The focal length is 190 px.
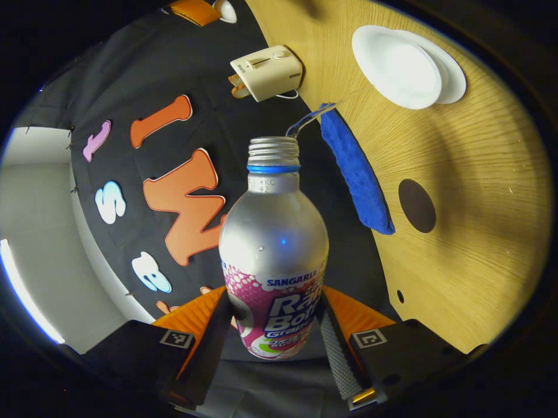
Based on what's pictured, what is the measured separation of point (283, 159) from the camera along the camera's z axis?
0.089 m

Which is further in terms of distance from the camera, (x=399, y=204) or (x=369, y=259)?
(x=369, y=259)

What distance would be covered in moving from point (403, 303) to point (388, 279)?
0.389ft

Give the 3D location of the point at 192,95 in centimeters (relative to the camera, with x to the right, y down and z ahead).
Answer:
(-30.1, -46.6, 49.4)

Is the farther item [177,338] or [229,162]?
[229,162]

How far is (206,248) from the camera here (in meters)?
0.584

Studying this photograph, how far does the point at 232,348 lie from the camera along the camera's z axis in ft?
2.253

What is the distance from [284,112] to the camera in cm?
52.5

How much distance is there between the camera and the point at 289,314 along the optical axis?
0.302 feet

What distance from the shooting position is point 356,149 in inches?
14.03

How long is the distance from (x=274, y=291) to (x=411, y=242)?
358mm

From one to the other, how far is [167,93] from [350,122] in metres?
0.638

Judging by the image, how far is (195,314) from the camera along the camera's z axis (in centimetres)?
8.4

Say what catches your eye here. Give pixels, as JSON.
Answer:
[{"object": "tilted water bottle", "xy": [274, 256]}]

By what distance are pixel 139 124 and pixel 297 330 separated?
34.51 inches

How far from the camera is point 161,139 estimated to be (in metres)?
0.561

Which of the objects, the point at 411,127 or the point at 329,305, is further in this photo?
the point at 411,127

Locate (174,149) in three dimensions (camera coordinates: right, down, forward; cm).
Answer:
(-37.5, -24.7, 56.3)
